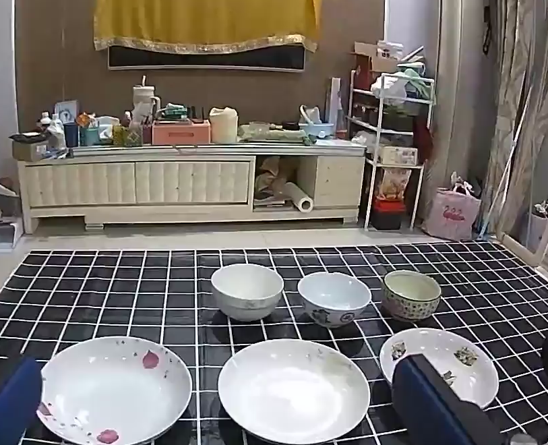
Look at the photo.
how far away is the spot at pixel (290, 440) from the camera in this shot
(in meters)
The estimated depth of the spot at pixel (290, 440) from the camera is 0.39 meters.
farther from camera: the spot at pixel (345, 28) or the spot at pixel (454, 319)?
Between the spot at pixel (345, 28) and the spot at pixel (454, 319), the object deeper in the scene is the spot at pixel (345, 28).
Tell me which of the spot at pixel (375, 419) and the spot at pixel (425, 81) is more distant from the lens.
Of the spot at pixel (375, 419) and the spot at pixel (425, 81), the more remote from the camera is the spot at pixel (425, 81).
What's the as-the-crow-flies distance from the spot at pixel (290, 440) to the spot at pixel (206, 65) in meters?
A string stretched from the spot at pixel (290, 440) to the spot at pixel (206, 65) would measure 1.97 meters.
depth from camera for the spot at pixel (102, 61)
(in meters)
Measured from the camera, the spot at pixel (102, 61) is 1.91 meters away.
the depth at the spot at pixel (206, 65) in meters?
The z-distance from the camera to the spot at pixel (206, 65) is 2.02 meters.
